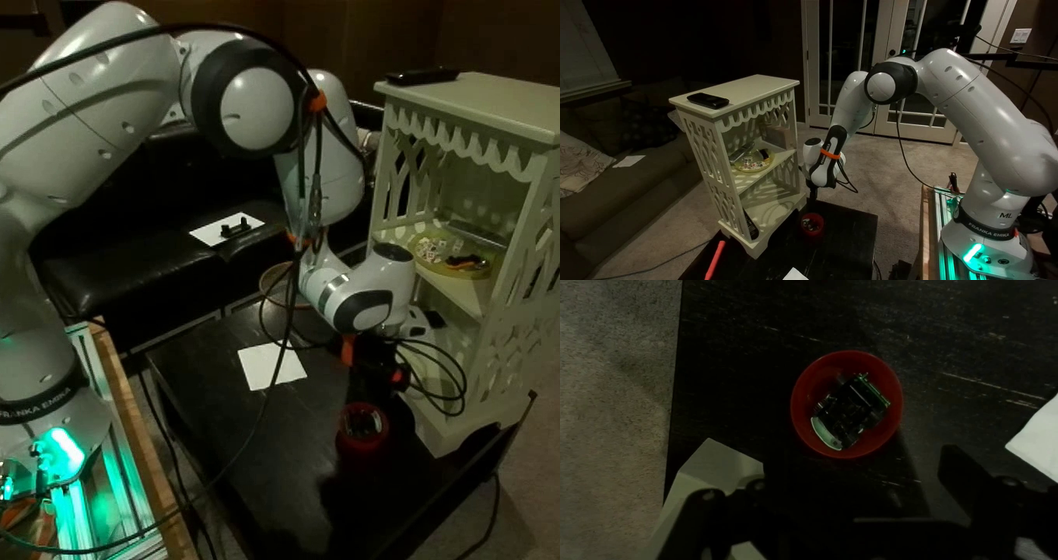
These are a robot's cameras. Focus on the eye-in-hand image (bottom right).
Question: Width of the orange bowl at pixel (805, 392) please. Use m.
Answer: 0.120 metres.

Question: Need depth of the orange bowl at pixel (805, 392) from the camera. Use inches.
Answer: 13.0 inches.

